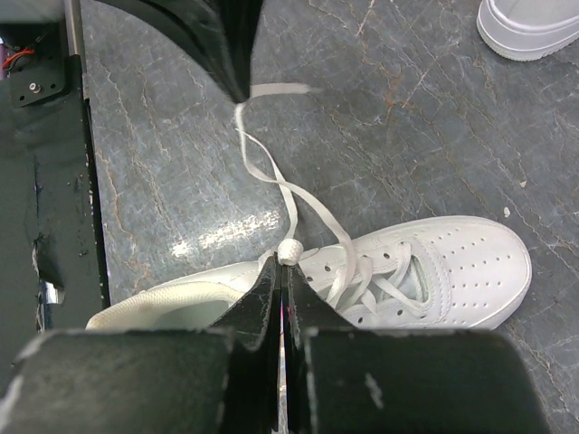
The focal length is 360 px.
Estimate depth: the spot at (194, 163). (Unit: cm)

34.3

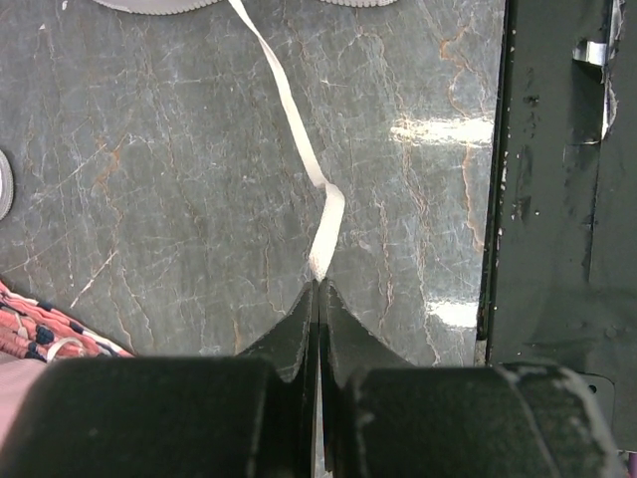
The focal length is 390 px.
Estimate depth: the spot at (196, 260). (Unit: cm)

31.2

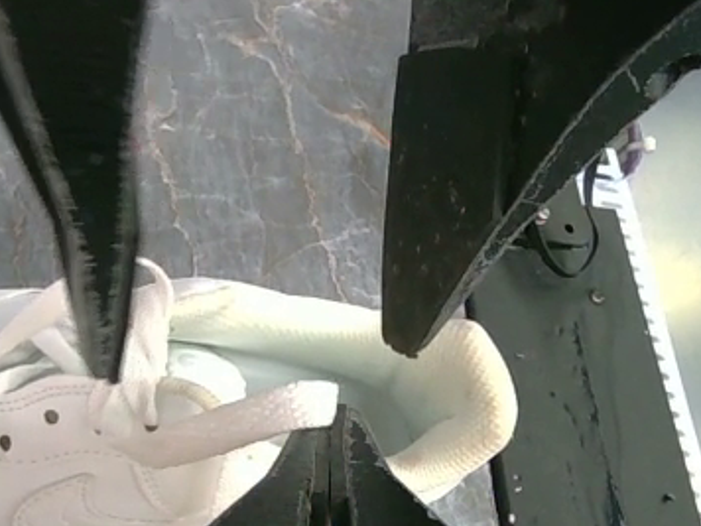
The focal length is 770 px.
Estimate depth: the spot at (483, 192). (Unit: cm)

14.1

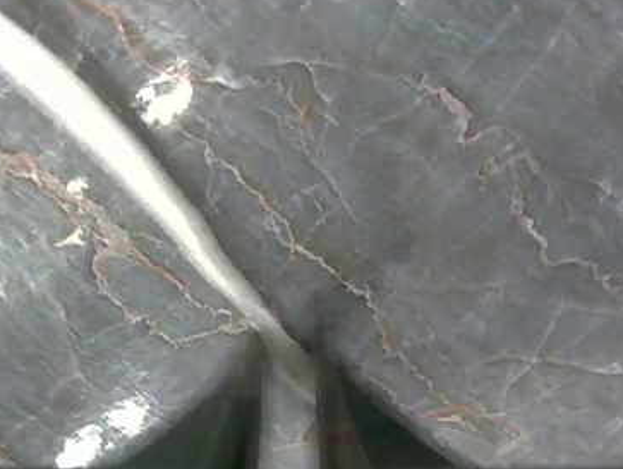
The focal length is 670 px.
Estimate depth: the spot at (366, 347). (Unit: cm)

15.2

